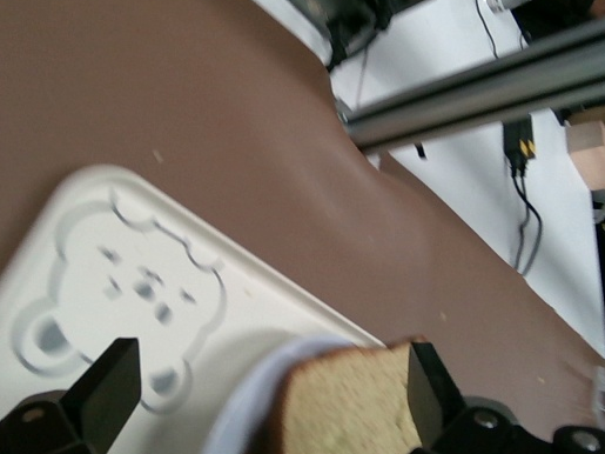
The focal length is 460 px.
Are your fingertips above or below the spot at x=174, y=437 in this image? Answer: above
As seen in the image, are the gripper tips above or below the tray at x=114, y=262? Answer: below
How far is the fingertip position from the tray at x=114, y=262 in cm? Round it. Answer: 14 cm
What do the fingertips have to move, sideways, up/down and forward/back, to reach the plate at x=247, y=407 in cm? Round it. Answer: 2 cm to the left, 8 cm down and 11 cm forward
